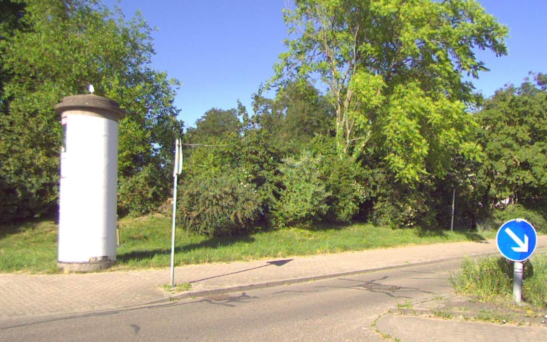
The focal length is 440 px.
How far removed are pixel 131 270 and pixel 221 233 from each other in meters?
7.10

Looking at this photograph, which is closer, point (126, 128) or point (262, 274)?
point (262, 274)

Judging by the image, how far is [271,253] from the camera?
13.8 meters

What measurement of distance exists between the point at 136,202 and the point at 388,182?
12.7 metres

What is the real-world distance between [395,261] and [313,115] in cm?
3373

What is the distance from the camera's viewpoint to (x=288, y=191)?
18748 millimetres

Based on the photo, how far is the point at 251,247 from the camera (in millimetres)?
13969

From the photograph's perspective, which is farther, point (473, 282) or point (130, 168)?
point (130, 168)

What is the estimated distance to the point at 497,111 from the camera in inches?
1175

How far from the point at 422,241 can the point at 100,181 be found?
593 inches

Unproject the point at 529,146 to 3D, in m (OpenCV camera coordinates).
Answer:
(16.57, -1.47, 29.28)

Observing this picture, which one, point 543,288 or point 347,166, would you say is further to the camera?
point 347,166

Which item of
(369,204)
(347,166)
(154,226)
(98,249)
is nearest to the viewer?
(98,249)

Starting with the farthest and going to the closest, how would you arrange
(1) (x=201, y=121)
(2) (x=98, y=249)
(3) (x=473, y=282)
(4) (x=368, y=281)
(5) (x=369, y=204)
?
(1) (x=201, y=121)
(5) (x=369, y=204)
(2) (x=98, y=249)
(4) (x=368, y=281)
(3) (x=473, y=282)

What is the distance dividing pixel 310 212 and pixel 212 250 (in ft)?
29.2

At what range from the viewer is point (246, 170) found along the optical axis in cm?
1985

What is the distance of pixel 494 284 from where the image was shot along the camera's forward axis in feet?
23.5

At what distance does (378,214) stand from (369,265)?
1169cm

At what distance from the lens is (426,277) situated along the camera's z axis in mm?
10367

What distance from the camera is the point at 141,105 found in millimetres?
20244

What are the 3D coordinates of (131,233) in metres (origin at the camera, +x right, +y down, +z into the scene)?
(-5.53, 2.33, 16.81)

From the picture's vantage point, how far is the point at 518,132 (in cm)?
2918

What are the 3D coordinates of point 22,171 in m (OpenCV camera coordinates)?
(-11.08, 0.04, 19.08)
